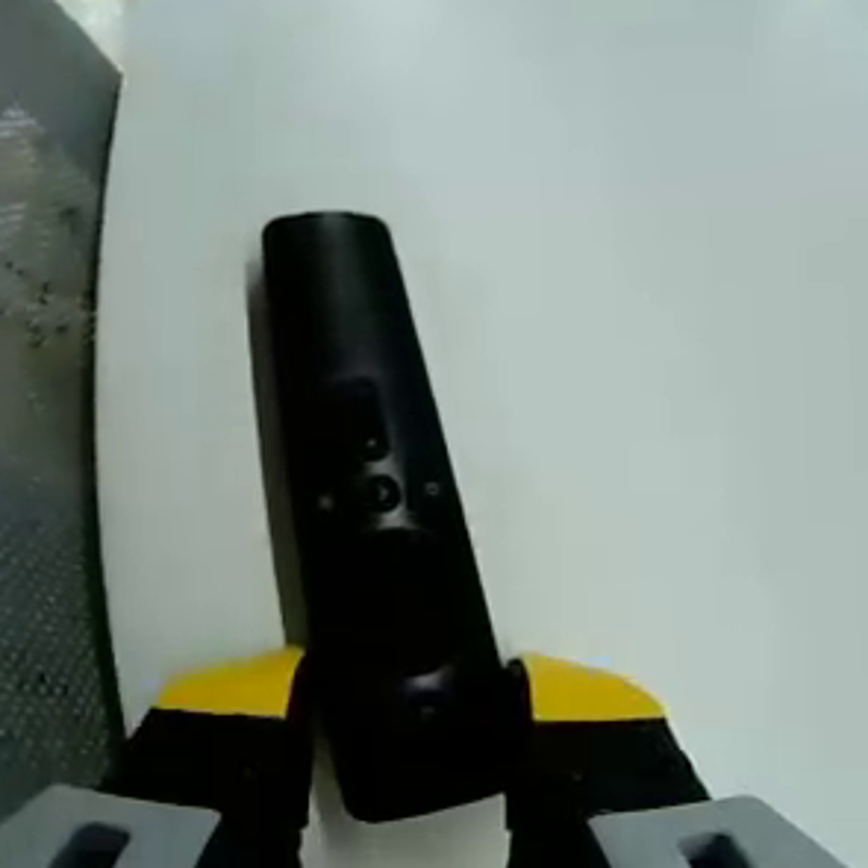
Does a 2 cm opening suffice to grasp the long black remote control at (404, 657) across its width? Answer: no
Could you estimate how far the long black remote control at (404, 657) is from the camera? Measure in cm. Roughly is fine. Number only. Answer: 11
